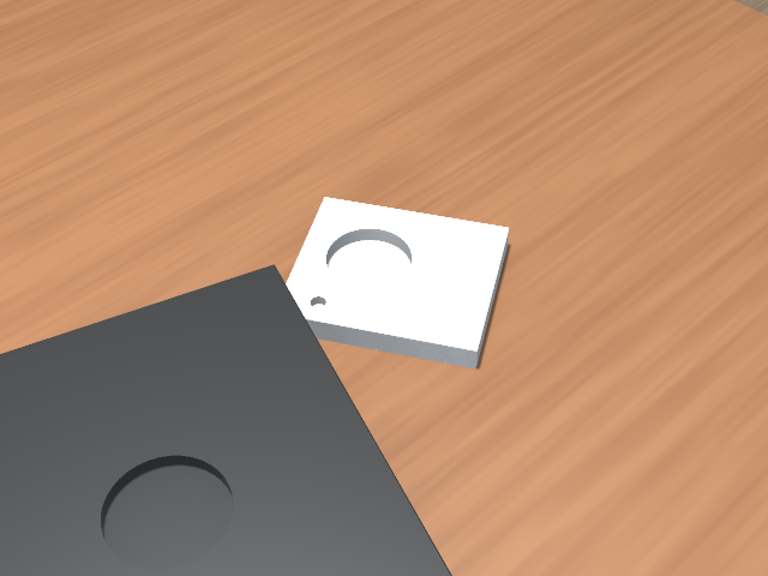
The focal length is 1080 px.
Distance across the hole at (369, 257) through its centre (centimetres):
3 cm
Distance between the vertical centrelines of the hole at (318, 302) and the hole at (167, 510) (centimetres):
11 cm
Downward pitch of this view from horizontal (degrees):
46°
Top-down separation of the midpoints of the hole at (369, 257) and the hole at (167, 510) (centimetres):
13 cm
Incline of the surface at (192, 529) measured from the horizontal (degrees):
0°
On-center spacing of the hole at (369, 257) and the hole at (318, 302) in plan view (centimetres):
3 cm
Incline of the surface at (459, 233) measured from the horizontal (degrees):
0°
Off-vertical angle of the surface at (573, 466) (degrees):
90°
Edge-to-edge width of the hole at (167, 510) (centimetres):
3 cm
